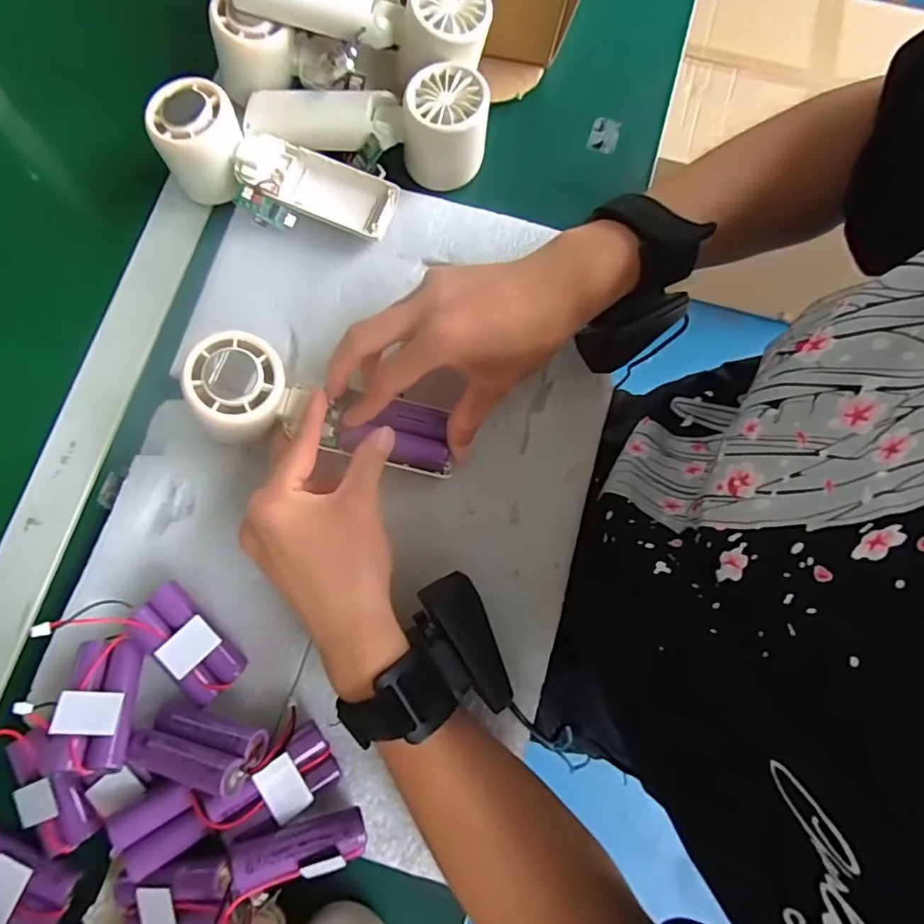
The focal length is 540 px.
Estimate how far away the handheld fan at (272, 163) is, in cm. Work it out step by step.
Edges: (145, 107), (379, 240)
Actual span ≈ 18.1 cm
Apparent span = √((379 − 145)² + (240 − 107)²) = 269 px
Distance from the camera = focal length × actual span / apparent span = 540 × 18.1 / 269 = 36.3 cm
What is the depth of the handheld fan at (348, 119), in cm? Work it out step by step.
Edges: (251, 96), (481, 167)
Actual span ≈ 16.5 cm
Apparent span = √((481 − 251)² + (167 − 96)²) = 241 px
Distance from the camera = focal length × actual span / apparent span = 540 × 16.5 / 241 = 37.0 cm
